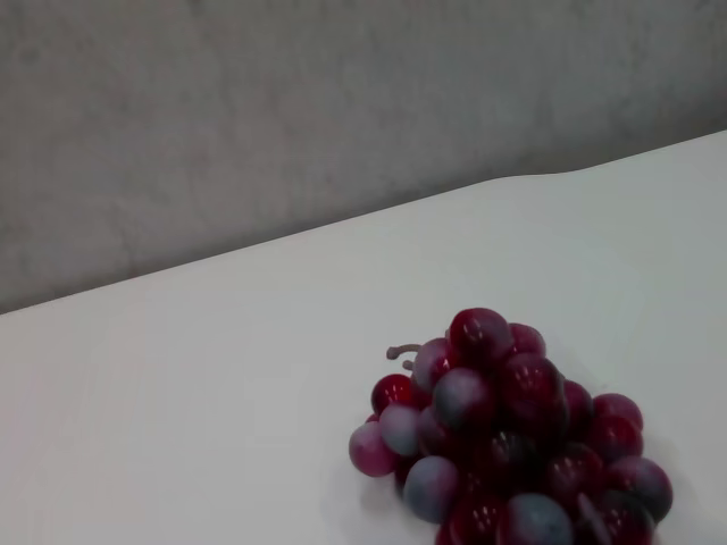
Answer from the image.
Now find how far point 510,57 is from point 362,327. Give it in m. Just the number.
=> 0.202
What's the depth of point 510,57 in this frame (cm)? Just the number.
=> 42.9
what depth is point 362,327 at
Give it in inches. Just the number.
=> 13.7
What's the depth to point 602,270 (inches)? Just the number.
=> 13.3
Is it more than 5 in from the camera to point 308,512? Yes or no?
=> Yes.
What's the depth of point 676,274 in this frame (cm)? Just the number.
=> 32.1
